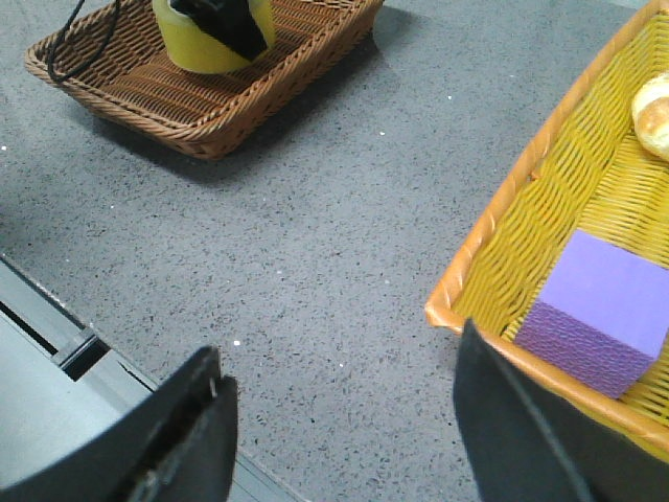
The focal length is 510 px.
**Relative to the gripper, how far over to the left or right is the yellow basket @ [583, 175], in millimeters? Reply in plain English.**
I'd say 187 millimetres to the right.

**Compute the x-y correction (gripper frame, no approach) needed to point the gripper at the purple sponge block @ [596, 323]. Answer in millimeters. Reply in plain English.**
You'd move 128 millimetres to the right and 59 millimetres down.

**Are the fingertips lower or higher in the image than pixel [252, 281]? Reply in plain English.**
In the image, the fingertips appear lower than pixel [252, 281].

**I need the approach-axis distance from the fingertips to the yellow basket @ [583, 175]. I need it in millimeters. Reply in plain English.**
I'd say 290 millimetres.

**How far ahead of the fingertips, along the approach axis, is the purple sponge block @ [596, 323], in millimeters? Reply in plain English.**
About 130 millimetres.

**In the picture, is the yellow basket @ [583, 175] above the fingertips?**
Yes.

